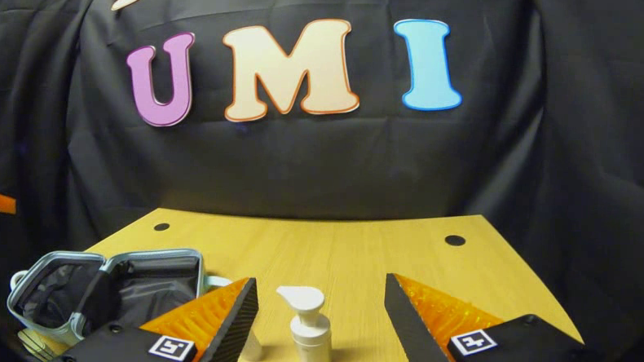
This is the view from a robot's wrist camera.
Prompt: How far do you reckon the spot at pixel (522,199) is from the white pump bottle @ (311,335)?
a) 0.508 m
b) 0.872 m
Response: b) 0.872 m

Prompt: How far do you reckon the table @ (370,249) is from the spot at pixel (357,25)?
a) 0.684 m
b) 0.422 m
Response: a) 0.684 m

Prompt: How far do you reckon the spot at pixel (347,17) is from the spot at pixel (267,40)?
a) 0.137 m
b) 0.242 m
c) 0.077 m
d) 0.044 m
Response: b) 0.242 m

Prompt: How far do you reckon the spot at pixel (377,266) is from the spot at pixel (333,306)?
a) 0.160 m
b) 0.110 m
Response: a) 0.160 m

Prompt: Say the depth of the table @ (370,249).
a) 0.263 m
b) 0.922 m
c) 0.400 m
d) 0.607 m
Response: d) 0.607 m

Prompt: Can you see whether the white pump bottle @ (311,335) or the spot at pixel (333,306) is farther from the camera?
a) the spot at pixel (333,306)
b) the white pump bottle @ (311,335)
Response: a) the spot at pixel (333,306)

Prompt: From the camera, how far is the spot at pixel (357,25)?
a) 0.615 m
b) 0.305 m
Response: a) 0.615 m

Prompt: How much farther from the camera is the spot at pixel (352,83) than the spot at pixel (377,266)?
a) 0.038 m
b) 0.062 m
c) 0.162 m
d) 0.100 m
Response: d) 0.100 m

